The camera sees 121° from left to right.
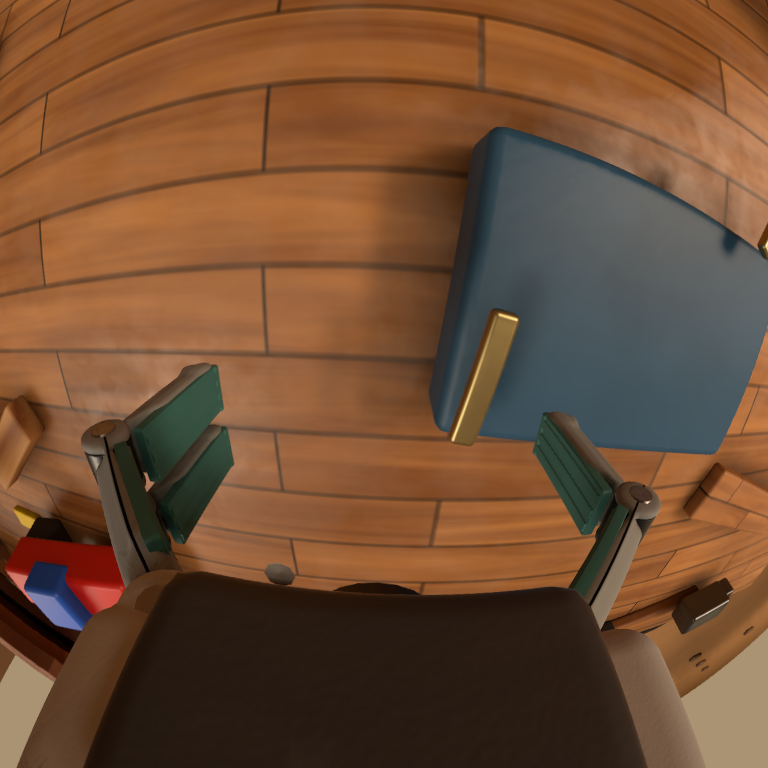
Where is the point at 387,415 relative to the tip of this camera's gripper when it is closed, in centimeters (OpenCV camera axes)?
(0.3, 0.6, 12.2)

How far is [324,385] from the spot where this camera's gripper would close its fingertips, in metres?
0.12

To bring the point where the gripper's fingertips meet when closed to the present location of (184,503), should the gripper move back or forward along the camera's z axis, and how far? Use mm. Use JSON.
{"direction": "back", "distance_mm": 33}

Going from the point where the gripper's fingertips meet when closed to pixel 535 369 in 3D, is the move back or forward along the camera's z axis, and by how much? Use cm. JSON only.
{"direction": "forward", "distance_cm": 5.3}

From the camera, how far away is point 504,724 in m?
0.01

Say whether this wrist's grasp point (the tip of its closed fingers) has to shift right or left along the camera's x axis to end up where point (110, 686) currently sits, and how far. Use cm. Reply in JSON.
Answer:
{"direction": "left", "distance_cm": 3.0}

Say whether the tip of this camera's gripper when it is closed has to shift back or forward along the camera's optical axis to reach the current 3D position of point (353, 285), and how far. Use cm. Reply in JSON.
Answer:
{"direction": "forward", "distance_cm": 8.5}

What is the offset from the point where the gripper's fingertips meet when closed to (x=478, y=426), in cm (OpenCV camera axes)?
(4.7, 0.5, 4.0)

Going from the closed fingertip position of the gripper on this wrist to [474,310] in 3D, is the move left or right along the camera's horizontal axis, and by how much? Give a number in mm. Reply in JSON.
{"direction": "right", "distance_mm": 45}

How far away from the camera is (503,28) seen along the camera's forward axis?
0.14 meters

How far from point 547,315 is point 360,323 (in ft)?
0.37

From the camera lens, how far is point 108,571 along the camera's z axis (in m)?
0.28

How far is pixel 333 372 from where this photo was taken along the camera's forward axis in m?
0.24

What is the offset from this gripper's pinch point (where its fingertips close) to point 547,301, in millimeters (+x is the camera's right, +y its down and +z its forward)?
(84, -58, 37)

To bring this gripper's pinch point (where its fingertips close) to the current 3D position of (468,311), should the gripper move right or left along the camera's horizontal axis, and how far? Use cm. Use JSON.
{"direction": "right", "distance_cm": 4.3}

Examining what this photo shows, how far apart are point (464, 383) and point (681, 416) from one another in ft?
0.56

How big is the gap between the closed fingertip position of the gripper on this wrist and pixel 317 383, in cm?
12.2

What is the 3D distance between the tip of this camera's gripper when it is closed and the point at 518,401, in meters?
0.10

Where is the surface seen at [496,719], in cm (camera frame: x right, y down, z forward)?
(0.6, 1.7, 1.2)

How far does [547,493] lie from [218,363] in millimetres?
285
